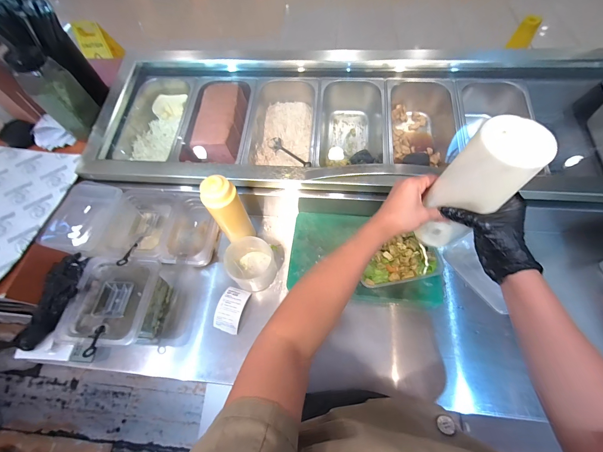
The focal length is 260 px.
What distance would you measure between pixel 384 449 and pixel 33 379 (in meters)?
1.883

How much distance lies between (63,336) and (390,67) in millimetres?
969

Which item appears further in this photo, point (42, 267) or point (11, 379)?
point (11, 379)

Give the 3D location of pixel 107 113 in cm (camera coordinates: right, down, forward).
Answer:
(-51.6, -30.2, 70.3)

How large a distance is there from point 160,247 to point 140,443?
115.1 cm

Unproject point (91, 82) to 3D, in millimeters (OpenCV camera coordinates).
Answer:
(-556, -383, 699)

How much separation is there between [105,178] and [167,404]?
45.37 inches

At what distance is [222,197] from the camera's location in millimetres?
485

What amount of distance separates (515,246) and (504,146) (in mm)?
151

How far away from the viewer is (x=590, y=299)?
0.607m

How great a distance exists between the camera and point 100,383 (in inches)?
50.01

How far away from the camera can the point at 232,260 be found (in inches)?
22.99

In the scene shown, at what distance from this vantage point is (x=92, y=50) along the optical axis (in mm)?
2032

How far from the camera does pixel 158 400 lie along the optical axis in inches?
49.07

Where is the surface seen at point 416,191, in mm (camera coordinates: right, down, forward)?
(167, -50, 382)

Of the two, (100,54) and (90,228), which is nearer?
(90,228)

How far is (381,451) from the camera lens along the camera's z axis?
20.5 cm

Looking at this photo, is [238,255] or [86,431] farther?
[86,431]

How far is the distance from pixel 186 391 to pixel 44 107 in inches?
48.46

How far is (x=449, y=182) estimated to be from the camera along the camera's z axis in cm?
35.6

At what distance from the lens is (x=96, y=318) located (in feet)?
1.745

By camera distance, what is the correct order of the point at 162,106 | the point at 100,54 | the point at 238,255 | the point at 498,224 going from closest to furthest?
the point at 498,224 → the point at 238,255 → the point at 162,106 → the point at 100,54

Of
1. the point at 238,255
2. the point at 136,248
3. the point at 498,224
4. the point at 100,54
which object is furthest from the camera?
the point at 100,54
